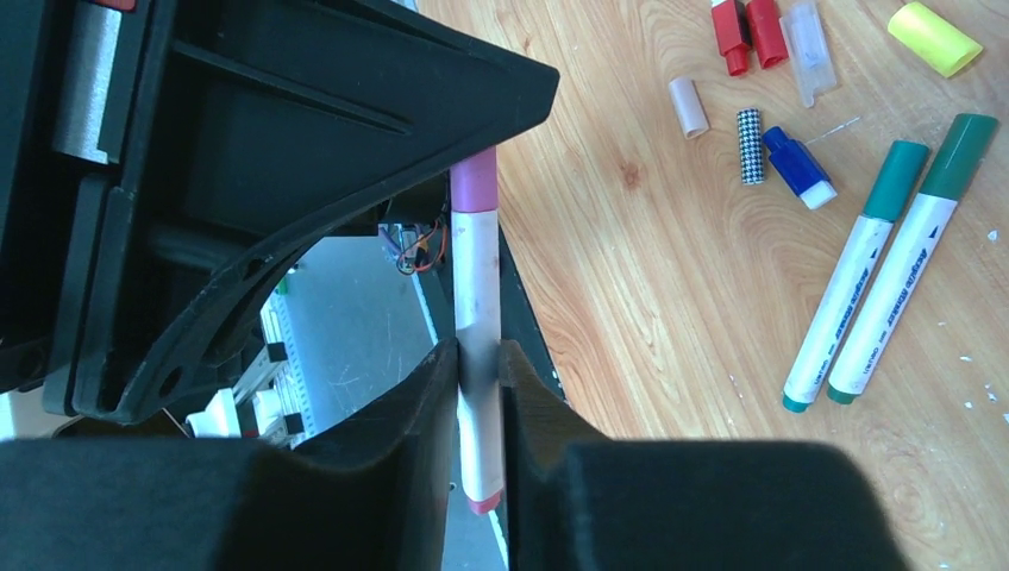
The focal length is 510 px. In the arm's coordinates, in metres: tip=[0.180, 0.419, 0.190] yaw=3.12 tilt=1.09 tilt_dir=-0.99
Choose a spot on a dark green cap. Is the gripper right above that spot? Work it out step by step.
Dark green cap: pixel (972, 130)
Going straight down, the gripper lands at: (479, 349)
Gap right in the picture ≈ 0.091 m
Gap up in the picture ≈ 0.073 m
Picture right, in the arm's axes = (cos(yaw), sin(yaw)) = (cos(3.12), sin(3.12)) = (-1.000, 0.022)
Picture up, in the arm's axes = (-sin(yaw), cos(yaw)) = (-0.022, -1.000)
Move = gap right × picture right + gap up × picture up = 0.091 × (-1.000, 0.022) + 0.073 × (-0.022, -1.000) = (-0.093, -0.071) m
Target = tip + move = (0.180, 0.419) + (-0.093, -0.071) = (0.087, 0.348) m
Distance to move = √((-0.093)² + (-0.071)²) = 0.117 m
Lined up (within 0.02 m)? 0.117 ≥ 0.02, so no
